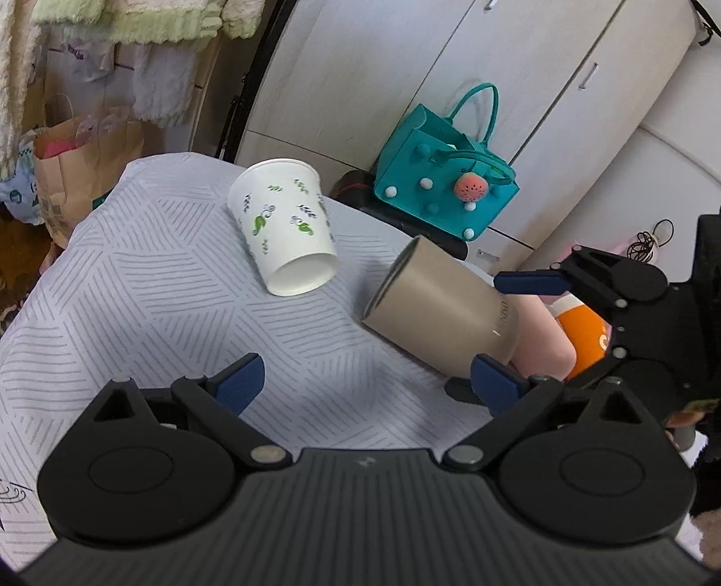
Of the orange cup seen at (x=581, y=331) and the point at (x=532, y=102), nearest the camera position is the orange cup seen at (x=581, y=331).
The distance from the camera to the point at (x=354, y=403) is 203 mm.
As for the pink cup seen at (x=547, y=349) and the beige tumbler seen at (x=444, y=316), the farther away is the pink cup.
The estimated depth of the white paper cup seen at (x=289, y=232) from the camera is 204 mm.
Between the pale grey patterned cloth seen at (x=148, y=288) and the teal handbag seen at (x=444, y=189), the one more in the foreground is the pale grey patterned cloth.
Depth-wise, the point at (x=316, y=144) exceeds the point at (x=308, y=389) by 607 mm.
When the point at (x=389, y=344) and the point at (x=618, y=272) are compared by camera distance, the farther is the point at (x=389, y=344).
